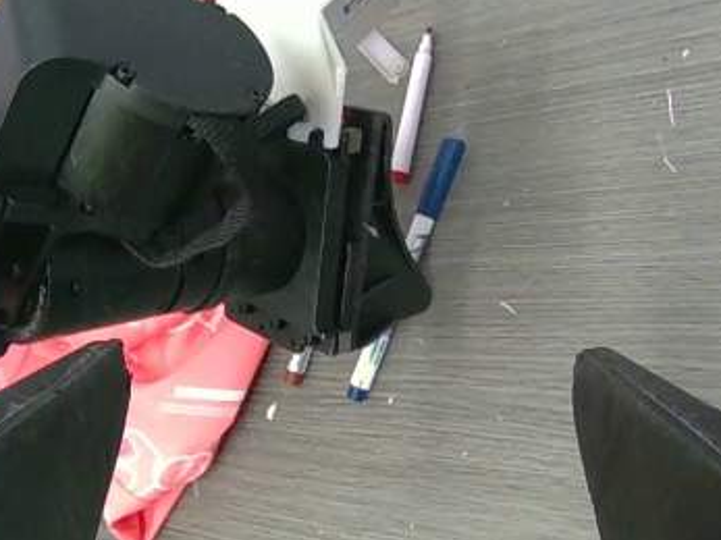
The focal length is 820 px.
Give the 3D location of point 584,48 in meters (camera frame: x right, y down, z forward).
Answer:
(0.107, -0.105, 0.387)

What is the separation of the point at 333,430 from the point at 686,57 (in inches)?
9.74

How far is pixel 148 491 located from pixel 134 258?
0.24 metres

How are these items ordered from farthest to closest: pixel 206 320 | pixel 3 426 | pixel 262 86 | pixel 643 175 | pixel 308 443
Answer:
pixel 206 320 → pixel 308 443 → pixel 643 175 → pixel 262 86 → pixel 3 426

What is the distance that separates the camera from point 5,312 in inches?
9.41

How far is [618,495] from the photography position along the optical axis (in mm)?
125

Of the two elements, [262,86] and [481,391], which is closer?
[262,86]

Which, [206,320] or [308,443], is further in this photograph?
[206,320]

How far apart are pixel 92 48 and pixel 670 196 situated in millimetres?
251

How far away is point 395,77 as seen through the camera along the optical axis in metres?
0.45

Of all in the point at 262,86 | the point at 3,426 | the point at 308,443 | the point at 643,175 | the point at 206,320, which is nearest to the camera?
the point at 3,426

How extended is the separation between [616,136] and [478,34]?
0.10 metres

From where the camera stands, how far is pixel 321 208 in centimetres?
30.1

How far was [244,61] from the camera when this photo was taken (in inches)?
8.66

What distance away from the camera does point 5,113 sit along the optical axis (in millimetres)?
195

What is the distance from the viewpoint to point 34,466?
10.9 cm

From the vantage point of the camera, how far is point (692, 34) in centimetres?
35.7

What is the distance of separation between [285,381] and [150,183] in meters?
0.24

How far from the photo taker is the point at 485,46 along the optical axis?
1.383 feet

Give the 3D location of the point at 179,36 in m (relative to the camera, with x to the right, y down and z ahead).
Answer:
(-0.047, -0.061, 0.211)

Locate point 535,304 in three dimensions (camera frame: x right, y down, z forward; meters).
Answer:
(0.080, 0.016, 0.374)

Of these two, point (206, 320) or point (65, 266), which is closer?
point (65, 266)

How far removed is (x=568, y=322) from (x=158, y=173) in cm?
21.4
